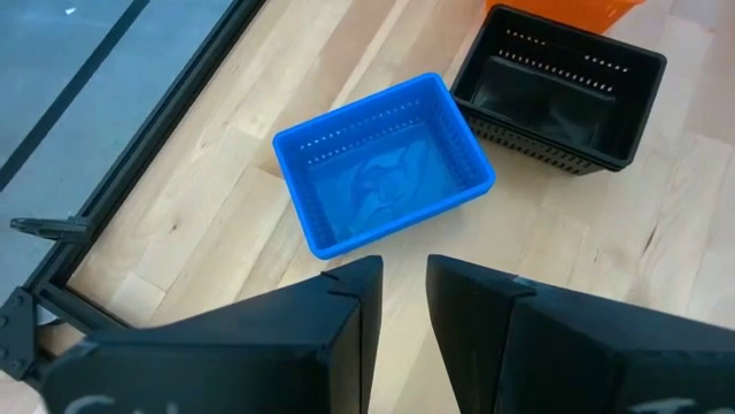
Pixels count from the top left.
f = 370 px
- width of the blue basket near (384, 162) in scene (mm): 154
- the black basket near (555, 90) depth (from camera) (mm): 388
